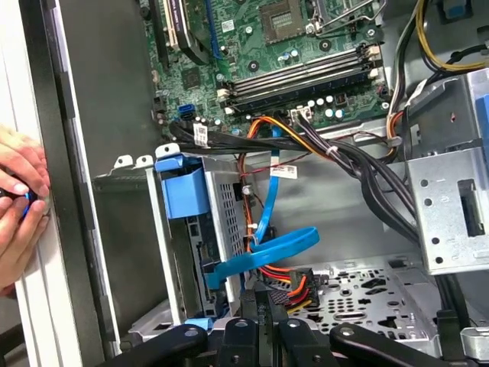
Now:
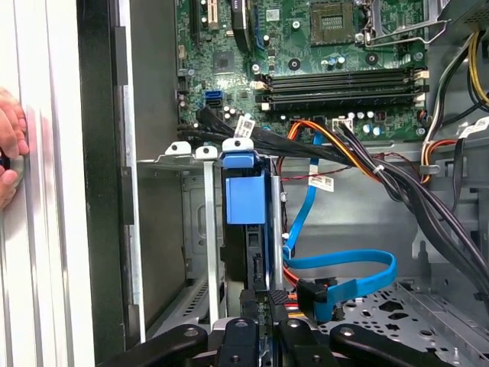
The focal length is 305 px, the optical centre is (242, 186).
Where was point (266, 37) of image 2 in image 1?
[222, 48]
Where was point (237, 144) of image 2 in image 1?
[166, 149]
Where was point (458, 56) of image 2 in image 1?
[408, 24]
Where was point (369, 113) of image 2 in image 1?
[328, 98]
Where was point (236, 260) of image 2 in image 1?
[184, 250]
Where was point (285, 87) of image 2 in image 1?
[247, 89]
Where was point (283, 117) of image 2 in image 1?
[248, 117]
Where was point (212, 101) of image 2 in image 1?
[185, 114]
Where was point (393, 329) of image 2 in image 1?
[364, 303]
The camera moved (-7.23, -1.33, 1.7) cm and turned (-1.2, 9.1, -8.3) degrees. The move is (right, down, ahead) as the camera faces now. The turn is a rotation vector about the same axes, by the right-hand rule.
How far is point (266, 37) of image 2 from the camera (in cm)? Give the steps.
Match in image 1: (222, 48)
Lens distortion: small
Without the rotation = (222, 48) rotated by (1.2, -9.1, 8.3) degrees = (194, 33)
Parallax in x = 194 - 266 = -72 px
Pixels from centre = 194 - 242 = -48 px
Depth = (focal length * move right - pixels from centre * move ahead) / parallax = (305 * (-7.23) - (-48) * 1.7) / (-72) = (-2205.15 - (-81.6)) / (-72) = -2123.55 / (-72) = 29.5 cm
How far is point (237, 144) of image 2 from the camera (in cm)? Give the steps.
Match in image 1: (166, 149)
Lens distortion: small
Without the rotation = (166, 149) rotated by (1.2, -9.1, 8.3) degrees = (119, 126)
Parallax in x = 119 - 237 = -118 px
Pixels from centre = 119 - 242 = -123 px
Depth = (focal length * move right - pixels from centre * move ahead) / parallax = (305 * (-7.23) - (-123) * 1.7) / (-118) = (-2205.15 - (-209.1)) / (-118) = -1996.05 / (-118) = 16.9 cm
